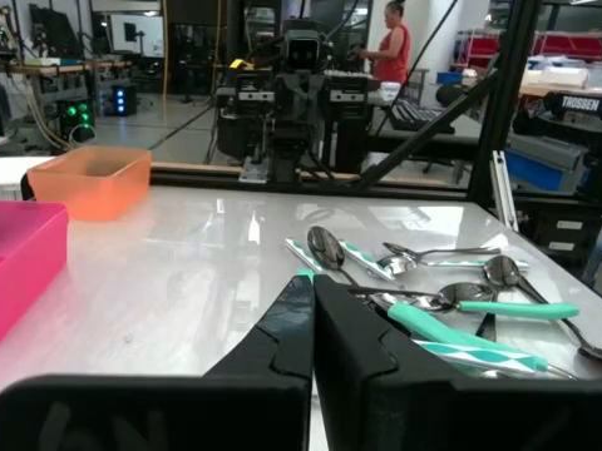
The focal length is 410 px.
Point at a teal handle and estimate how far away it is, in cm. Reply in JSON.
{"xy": [410, 317], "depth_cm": 35.2}
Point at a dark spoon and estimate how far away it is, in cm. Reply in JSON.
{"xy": [502, 273], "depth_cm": 45.6}
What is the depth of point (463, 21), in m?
3.35
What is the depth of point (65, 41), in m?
3.48
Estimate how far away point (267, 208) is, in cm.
62.2
